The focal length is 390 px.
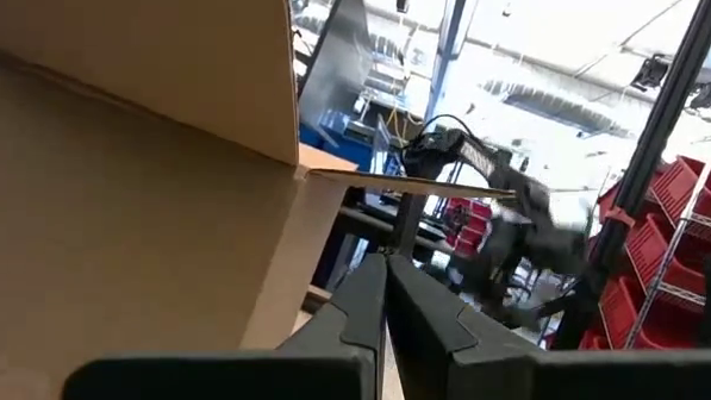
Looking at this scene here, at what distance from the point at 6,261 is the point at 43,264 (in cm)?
2.4

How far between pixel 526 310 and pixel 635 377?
0.547m

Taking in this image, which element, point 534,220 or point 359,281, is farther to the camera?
point 534,220

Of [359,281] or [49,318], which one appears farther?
[49,318]

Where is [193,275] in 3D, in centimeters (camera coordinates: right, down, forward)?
(-10.6, 4.9, 24.9)

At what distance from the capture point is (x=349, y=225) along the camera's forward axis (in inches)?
48.47

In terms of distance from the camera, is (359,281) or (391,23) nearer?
(359,281)

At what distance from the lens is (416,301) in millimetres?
76

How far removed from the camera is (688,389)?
35 millimetres

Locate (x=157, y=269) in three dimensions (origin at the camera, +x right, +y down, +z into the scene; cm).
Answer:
(-12.9, 4.6, 24.9)

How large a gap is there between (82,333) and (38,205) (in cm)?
8.9

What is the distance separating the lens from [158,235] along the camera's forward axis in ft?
0.815

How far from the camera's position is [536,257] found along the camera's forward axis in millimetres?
521

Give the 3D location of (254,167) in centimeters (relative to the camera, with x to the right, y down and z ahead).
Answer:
(-6.5, -2.1, 24.6)

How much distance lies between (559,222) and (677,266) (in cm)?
165.6

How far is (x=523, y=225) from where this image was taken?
21.12 inches

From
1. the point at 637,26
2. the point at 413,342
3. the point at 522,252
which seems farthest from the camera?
the point at 637,26

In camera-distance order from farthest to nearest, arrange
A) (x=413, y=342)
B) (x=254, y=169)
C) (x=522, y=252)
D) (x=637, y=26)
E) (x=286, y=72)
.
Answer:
(x=637, y=26), (x=522, y=252), (x=254, y=169), (x=286, y=72), (x=413, y=342)

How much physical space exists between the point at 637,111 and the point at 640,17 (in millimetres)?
1051

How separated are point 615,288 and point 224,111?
2.349m

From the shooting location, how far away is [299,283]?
34.0cm

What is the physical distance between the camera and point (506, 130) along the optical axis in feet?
15.183

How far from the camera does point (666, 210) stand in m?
1.953
